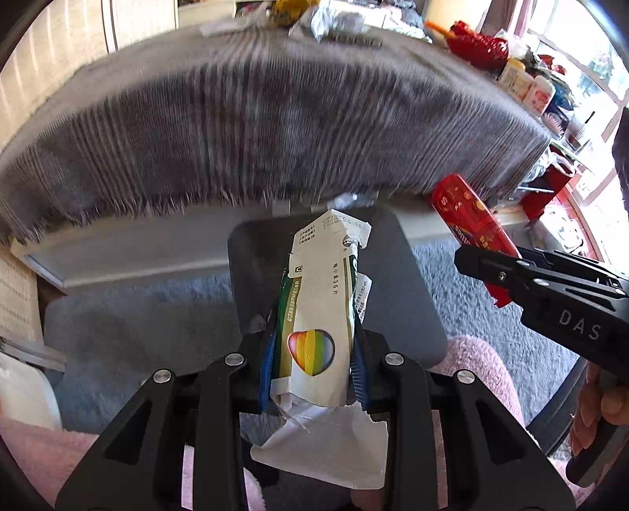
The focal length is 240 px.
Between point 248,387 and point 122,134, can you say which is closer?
point 248,387

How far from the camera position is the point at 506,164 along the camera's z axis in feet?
0.94

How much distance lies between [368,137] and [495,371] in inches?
15.38

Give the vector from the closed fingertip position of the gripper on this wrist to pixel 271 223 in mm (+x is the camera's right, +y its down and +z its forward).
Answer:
(-44, -66, 117)

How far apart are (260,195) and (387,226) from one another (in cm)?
14.6

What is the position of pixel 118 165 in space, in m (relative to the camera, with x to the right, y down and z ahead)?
(-0.186, -0.083, 0.162)

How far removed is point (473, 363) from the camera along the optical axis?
293 millimetres

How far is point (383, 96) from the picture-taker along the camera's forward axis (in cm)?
17.6

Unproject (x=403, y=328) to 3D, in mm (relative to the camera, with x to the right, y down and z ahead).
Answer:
(84, 70, 210)

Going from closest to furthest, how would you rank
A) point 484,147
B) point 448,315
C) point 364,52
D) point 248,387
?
point 248,387, point 364,52, point 484,147, point 448,315

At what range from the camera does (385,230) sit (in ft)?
0.86

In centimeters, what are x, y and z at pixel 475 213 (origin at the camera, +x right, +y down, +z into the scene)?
(10.1, -2.5, 12.7)

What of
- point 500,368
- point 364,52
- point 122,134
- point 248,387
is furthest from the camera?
point 500,368

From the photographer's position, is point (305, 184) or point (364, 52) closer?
point (364, 52)

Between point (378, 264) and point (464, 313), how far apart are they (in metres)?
0.39

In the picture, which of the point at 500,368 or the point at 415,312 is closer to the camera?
the point at 415,312

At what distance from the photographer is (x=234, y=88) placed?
14.5 cm

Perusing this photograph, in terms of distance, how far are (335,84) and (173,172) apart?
0.17 m

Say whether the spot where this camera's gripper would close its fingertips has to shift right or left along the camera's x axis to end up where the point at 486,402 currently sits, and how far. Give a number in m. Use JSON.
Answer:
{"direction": "right", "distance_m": 0.050}

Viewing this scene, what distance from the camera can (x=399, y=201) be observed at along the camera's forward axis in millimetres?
514

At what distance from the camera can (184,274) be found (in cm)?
41.8

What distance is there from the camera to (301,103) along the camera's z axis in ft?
0.57

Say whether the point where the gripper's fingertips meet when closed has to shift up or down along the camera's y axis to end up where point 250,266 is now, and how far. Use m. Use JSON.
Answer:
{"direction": "up", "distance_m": 0.022}

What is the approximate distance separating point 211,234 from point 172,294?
0.547 ft

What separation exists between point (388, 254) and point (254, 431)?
1.169 ft

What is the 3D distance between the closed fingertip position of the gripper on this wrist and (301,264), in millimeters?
30

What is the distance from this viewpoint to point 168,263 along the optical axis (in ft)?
1.27
